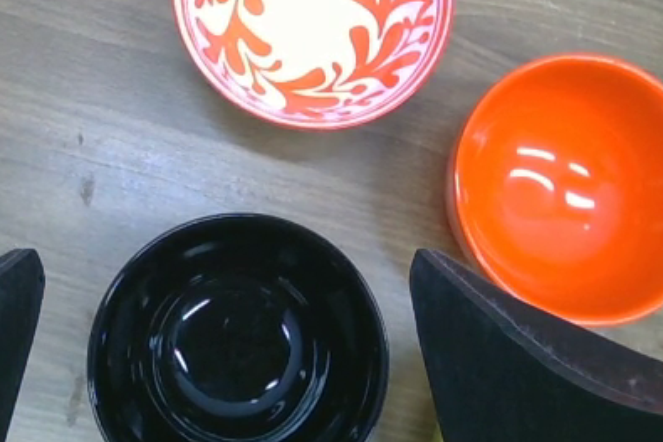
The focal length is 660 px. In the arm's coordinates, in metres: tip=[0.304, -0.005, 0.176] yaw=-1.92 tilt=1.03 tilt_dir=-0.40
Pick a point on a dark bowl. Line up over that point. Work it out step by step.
Dark bowl: at (239, 360)
Going straight down, the gripper lands at: (210, 274)
Gap right in the picture ≈ 0.013 m
Gap up in the picture ≈ -0.037 m
Picture right, in the arm's axes = (cos(yaw), sin(yaw)) = (cos(-1.92), sin(-1.92)) = (-0.342, -0.940)
Picture up, in the arm's axes = (-sin(yaw), cos(yaw)) = (0.940, -0.342)
Move = gap right * picture right + gap up * picture up = 0.013 * (-0.342, -0.940) + (-0.037) * (0.940, -0.342) = (-0.039, 0.000) m
New position = tip + move = (0.304, -0.005) + (-0.039, 0.000) = (0.265, -0.005) m
Length of the move = sqrt((-0.039)^2 + 0.000^2) = 0.039 m
Lined up before the move (within 0.02 m)? 0.039 >= 0.02, so no
